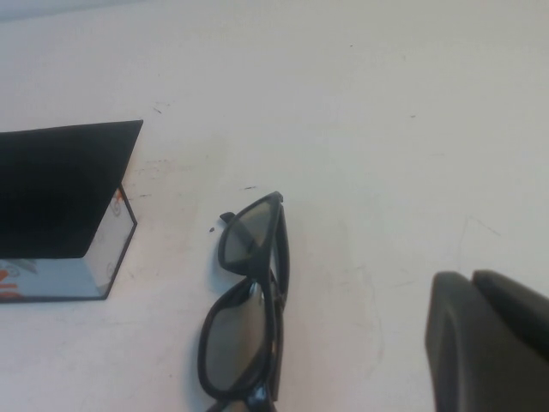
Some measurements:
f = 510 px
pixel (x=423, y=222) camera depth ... 32.0 centimetres
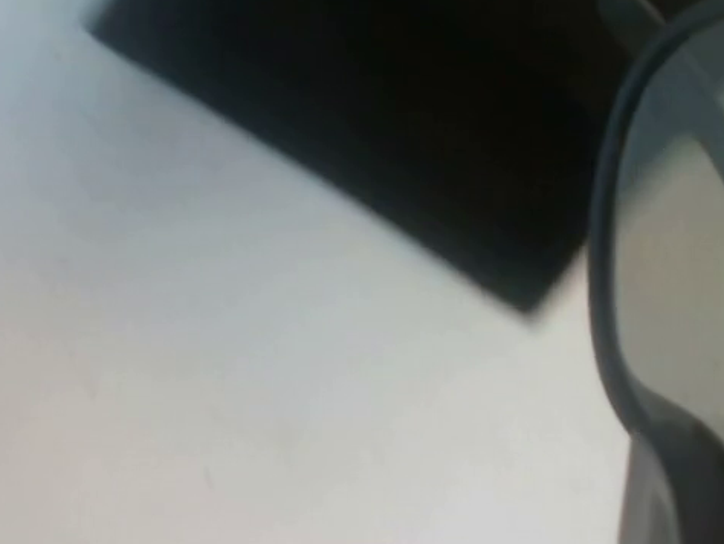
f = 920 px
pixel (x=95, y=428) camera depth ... 32.3 centimetres
